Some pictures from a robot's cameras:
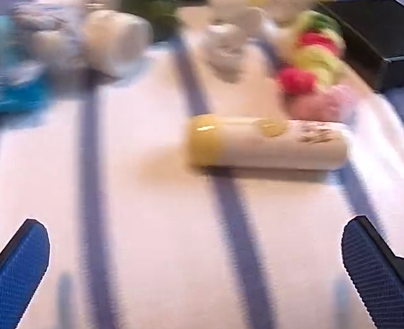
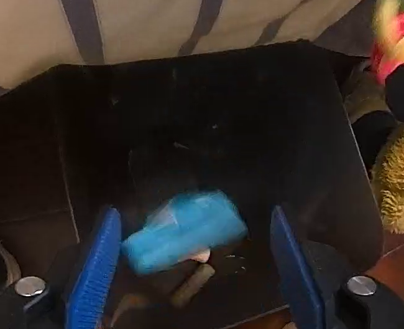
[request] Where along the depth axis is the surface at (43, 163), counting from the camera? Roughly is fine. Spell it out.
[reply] forty-two centimetres
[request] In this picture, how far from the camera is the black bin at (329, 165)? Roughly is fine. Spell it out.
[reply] twenty-five centimetres
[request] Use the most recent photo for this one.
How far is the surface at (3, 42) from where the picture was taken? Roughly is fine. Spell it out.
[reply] twelve centimetres
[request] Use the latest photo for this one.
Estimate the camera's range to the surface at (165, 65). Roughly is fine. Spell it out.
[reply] twenty-four centimetres
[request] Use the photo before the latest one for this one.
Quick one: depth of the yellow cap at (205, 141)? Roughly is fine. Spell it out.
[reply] fifteen centimetres
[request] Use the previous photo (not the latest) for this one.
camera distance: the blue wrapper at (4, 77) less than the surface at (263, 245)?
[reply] no
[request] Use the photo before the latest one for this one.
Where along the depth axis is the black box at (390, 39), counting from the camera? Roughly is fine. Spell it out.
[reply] nineteen centimetres
